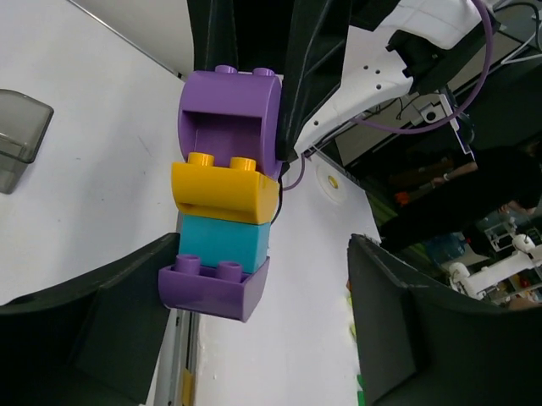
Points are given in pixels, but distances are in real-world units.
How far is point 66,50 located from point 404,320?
588 millimetres

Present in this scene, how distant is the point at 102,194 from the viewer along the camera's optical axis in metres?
0.405

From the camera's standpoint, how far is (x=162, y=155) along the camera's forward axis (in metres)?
0.516

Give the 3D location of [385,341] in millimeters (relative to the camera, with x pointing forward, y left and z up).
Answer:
(91, -32, -37)

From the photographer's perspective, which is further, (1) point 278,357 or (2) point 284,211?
(2) point 284,211

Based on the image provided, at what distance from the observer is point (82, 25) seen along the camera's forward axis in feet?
1.768

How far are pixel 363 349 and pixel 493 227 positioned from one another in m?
4.965

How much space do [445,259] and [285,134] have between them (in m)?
4.547

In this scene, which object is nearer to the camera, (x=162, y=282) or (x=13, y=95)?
(x=162, y=282)

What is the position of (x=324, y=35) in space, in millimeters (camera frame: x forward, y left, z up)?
(170, -28, 88)

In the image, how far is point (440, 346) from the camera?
0.060 metres

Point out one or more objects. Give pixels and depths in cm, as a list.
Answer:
- grey bin [18, 135]: 33.1 cm

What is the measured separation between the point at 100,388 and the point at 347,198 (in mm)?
920

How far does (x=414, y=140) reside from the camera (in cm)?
345.2

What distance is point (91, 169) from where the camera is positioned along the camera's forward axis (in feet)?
1.350

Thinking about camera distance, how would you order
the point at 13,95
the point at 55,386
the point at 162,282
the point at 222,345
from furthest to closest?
the point at 222,345 > the point at 13,95 > the point at 162,282 > the point at 55,386

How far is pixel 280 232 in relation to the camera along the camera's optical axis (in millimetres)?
630

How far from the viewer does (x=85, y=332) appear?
7.6 centimetres
